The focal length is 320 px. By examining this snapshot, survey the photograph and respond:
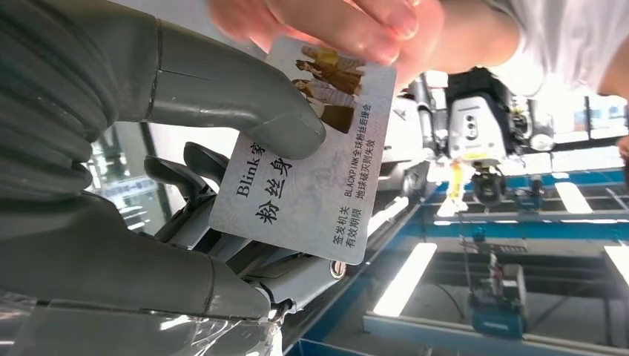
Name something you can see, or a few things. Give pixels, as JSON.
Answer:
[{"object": "pale printed ID card", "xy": [311, 170]}]

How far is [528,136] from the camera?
5.620 ft

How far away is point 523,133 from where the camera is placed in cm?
174.0
